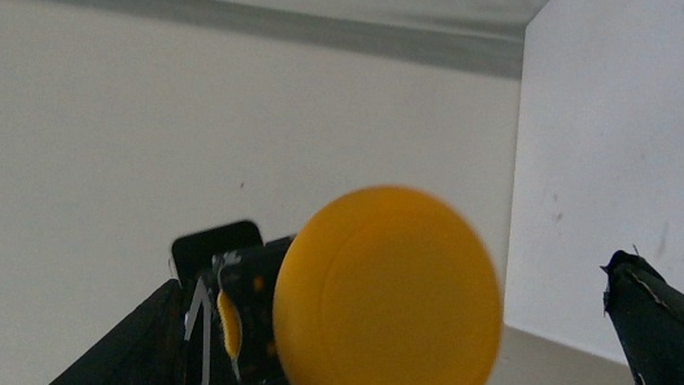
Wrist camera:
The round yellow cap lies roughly twenty-one millimetres from the fingertips.
